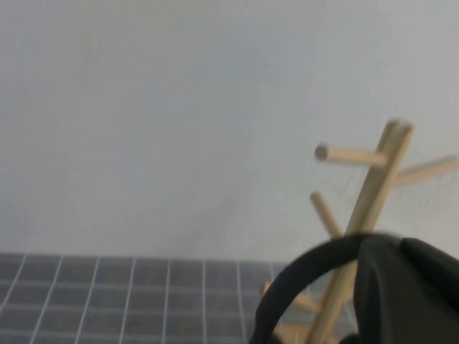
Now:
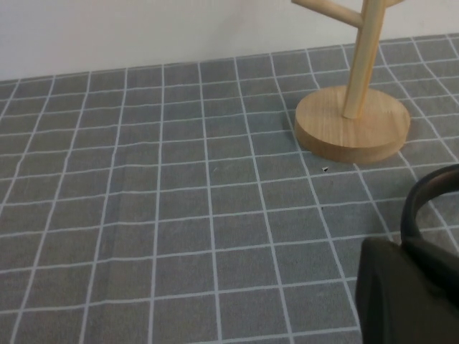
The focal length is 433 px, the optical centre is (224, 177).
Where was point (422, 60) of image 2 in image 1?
hidden
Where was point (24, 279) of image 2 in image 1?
out of view
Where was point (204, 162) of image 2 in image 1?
out of view
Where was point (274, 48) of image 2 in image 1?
[242, 254]
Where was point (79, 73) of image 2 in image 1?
[48, 253]
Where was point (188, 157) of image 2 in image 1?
out of view
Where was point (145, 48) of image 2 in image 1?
[119, 241]
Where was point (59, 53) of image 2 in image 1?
[32, 236]
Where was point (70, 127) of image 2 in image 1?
[25, 330]
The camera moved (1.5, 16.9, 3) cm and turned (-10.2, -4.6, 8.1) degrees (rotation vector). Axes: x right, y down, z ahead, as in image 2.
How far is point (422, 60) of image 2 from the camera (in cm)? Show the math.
Same point in image 1: hidden, so can't triangulate
Estimated depth ≈ 56.8 cm
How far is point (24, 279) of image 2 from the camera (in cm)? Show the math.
Same point in image 1: out of view, so can't triangulate
Estimated depth ≈ 34.9 cm
